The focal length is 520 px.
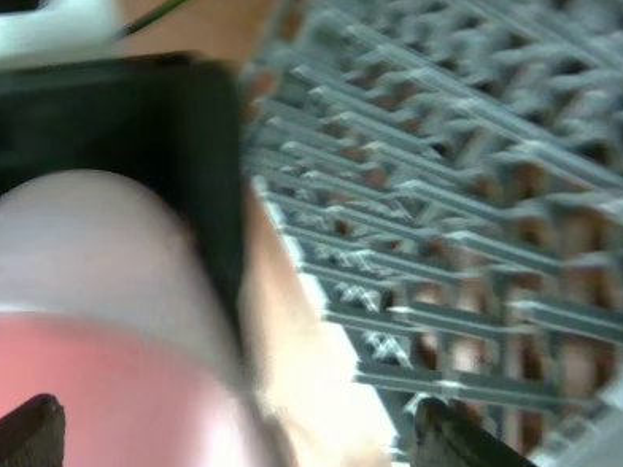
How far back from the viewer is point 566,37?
1.198 feet

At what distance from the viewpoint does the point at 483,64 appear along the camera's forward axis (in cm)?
41.9

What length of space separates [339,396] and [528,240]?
22.3 cm

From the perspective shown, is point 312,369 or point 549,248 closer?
point 549,248

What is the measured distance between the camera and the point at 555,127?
1.173 ft

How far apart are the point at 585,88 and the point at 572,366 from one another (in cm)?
17.0

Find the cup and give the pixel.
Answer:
(2, 343)

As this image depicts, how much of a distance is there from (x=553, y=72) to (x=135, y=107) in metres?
0.32

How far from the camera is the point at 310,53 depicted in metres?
0.59

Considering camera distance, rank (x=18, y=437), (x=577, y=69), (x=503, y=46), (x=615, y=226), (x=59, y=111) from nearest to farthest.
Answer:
1. (x=18, y=437)
2. (x=59, y=111)
3. (x=615, y=226)
4. (x=577, y=69)
5. (x=503, y=46)

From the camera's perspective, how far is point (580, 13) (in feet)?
1.18

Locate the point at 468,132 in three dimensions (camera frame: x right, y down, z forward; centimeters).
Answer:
(11.8, -7.8, 41.9)

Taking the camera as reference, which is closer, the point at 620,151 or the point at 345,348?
the point at 620,151

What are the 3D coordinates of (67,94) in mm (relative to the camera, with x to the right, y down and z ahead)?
(-61, -35, 122)

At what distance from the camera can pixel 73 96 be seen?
0.12 metres

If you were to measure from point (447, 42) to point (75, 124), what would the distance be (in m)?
0.40

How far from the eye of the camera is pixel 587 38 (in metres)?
0.35

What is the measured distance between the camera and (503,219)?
14.84 inches
